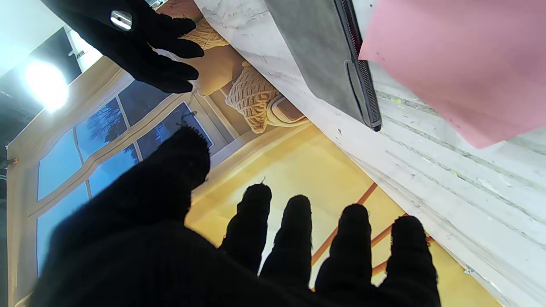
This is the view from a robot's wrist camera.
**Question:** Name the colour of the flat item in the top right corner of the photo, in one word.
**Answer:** Pink

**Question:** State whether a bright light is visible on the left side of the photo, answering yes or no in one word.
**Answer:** Yes

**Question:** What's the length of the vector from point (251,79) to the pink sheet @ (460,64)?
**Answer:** ~0.691 meters

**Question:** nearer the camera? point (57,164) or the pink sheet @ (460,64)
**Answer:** the pink sheet @ (460,64)

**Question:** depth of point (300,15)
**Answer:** ~0.282 meters

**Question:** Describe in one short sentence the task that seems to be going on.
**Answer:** Black fingers seem to be reaching towards a zippered pouch on a white surface.

